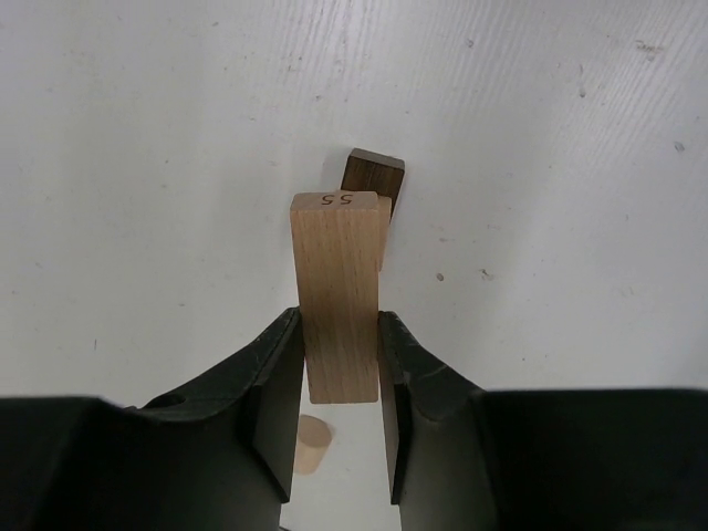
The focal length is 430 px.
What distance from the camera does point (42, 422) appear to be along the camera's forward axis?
3.2cm

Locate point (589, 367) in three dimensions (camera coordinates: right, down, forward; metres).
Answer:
(0.154, 0.064, 0.284)

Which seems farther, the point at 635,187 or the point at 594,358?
the point at 594,358

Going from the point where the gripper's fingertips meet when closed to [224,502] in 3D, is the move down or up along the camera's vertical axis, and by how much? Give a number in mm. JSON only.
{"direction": "down", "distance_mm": 18}

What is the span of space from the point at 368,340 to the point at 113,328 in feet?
0.803

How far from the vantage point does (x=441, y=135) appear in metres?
0.234

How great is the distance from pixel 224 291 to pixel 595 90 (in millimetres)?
244

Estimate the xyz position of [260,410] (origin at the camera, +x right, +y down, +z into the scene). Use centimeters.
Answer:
(-1.7, 2.5, 7.6)

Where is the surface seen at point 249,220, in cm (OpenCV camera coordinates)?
(-6.6, -3.1, 26.4)

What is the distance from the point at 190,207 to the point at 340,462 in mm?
223

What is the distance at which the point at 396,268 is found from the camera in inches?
10.55

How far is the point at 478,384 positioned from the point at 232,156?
217 mm

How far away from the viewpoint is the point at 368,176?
0.218 m

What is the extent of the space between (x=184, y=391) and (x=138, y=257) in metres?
0.231

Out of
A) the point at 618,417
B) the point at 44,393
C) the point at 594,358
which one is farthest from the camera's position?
the point at 44,393

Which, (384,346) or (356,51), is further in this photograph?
(356,51)

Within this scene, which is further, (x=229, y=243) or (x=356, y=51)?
(x=229, y=243)

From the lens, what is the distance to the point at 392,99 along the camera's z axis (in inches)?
9.01

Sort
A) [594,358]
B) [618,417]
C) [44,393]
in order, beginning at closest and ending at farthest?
[618,417] < [594,358] < [44,393]

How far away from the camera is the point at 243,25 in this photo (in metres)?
0.221

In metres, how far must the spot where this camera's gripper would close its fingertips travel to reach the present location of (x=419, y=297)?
0.133

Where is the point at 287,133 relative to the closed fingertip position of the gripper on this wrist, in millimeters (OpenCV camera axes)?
(-33, -93, 92)

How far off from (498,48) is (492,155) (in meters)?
0.053

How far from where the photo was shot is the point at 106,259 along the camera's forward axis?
0.932 ft

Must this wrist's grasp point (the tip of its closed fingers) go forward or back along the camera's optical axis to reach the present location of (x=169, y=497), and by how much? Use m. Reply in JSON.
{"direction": "back", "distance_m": 0.101}

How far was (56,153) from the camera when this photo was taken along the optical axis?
10.11 inches

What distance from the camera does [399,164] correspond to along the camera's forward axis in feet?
0.750
